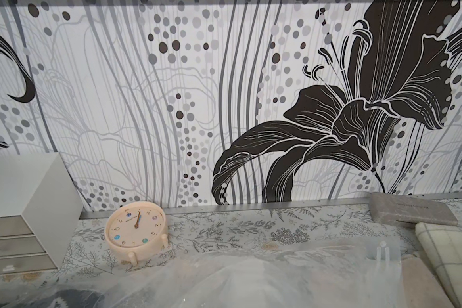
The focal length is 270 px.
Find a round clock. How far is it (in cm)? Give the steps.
Position in the image: (136, 224)
Edges: (109, 246), (165, 217)
Span in pixels = √((165 - 109)² + (246 - 217)²) = 63 px
Real span ≈ 12.1 cm
Depth = focal length · real span / span in pixels = 270 · 12.1 / 63 = 51.9 cm
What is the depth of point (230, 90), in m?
0.50
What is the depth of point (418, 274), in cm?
46.8
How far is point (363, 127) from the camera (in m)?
0.57
